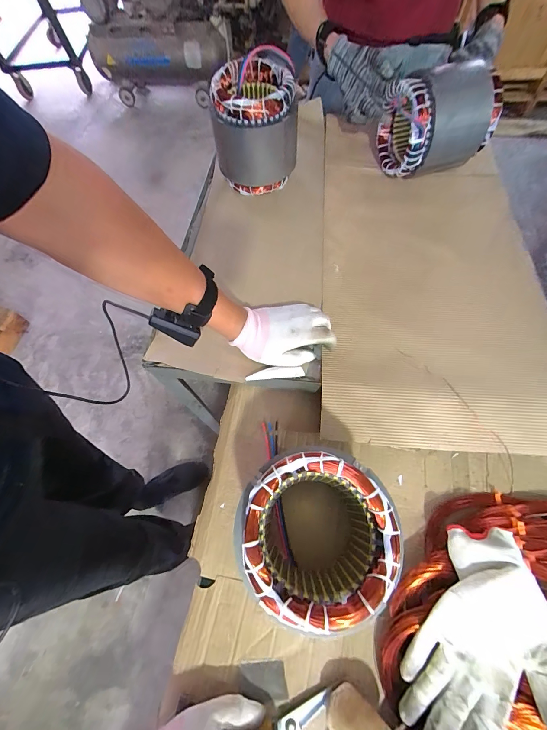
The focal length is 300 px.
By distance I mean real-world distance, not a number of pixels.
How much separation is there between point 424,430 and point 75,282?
1892mm

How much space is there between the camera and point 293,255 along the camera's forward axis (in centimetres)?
66.7

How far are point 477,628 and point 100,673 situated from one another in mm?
1248

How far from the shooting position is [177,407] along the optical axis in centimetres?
139.3

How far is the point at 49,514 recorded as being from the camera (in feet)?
1.784

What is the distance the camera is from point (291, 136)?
22.42 inches

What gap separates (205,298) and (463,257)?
473 millimetres

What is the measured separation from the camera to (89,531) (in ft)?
2.052

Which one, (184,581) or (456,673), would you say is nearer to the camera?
(456,673)

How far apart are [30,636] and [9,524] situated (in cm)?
101.8

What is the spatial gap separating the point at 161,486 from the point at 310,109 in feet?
4.022

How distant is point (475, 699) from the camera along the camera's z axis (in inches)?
11.44

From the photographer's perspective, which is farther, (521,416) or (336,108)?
(336,108)

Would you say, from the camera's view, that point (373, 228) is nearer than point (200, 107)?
Yes

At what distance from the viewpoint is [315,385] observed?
1.458ft

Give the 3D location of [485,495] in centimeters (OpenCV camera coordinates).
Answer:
(28.6, 17.7, 41.0)

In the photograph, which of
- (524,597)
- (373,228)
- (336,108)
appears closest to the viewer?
(524,597)

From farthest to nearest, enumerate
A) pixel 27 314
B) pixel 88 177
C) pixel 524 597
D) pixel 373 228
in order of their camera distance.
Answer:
pixel 27 314
pixel 373 228
pixel 524 597
pixel 88 177

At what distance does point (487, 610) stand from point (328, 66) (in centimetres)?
95.4

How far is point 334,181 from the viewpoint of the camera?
0.652m

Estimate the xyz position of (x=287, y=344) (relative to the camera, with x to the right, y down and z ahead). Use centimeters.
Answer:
(2.1, -3.0, 43.9)

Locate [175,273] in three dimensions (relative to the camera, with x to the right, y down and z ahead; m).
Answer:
(-0.113, -0.105, 0.350)

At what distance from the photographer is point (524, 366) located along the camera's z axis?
44.4cm
